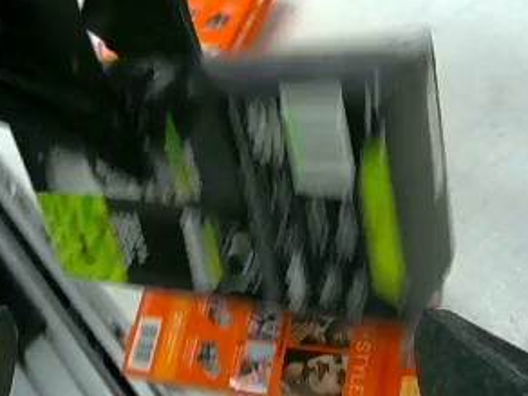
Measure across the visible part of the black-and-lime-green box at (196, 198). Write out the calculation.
Physical size: about 18.1 cm
Opposite edges: (43, 214), (445, 174)
Size in pixels = sqrt((445 - 43)^2 + (214 - 174)^2) = 404 px
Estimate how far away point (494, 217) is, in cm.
43.9
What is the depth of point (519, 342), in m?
0.402
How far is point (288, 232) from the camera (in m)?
0.271
